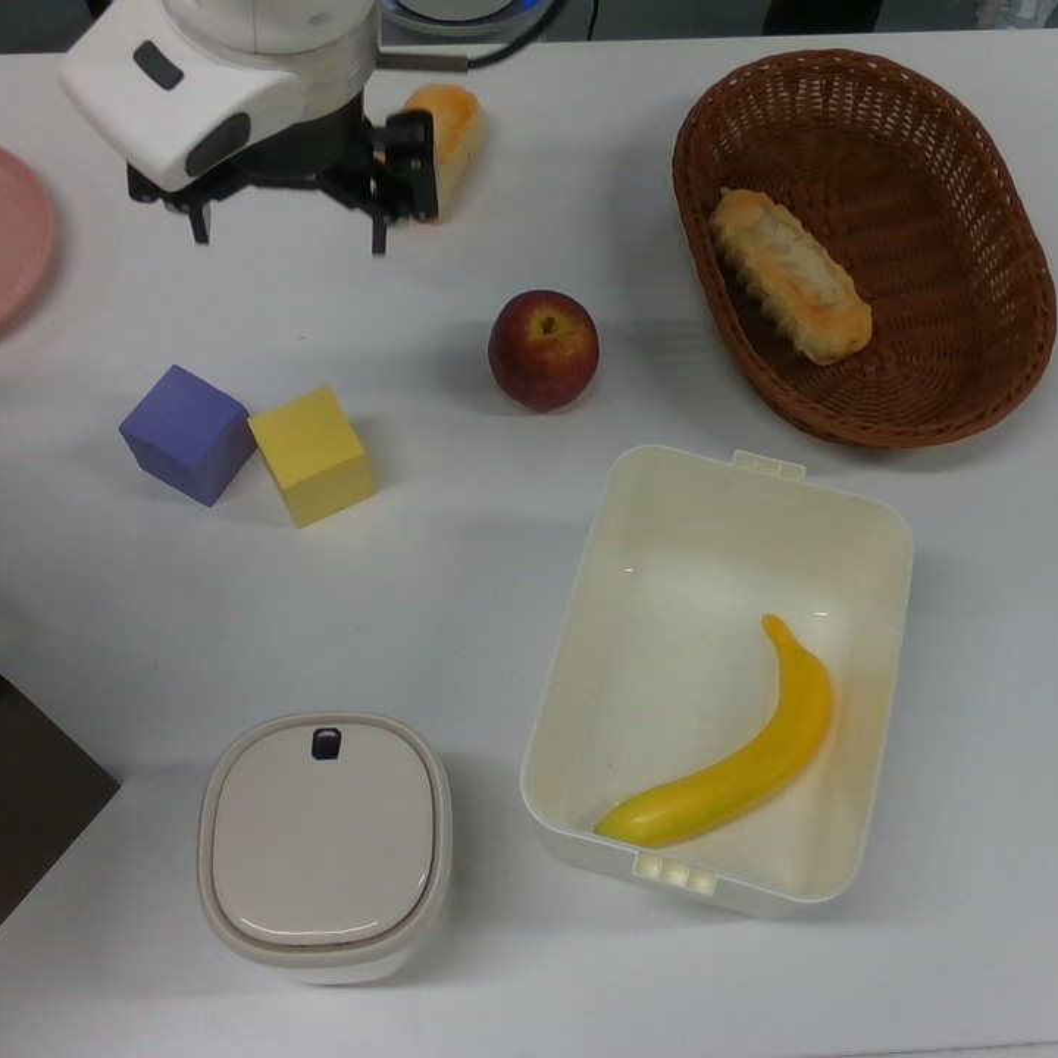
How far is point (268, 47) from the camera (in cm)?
49.1
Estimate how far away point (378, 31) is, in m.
0.53
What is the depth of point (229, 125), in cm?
50.7
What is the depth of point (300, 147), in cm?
56.8
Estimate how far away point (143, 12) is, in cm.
50.1
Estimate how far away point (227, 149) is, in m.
0.52
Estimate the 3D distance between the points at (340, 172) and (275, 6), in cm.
16.2
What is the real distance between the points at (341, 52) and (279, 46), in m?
0.03
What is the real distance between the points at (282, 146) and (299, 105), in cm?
4.7
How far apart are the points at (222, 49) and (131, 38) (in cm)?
3.8
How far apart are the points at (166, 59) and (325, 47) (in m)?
0.06
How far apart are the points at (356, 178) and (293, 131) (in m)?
0.10
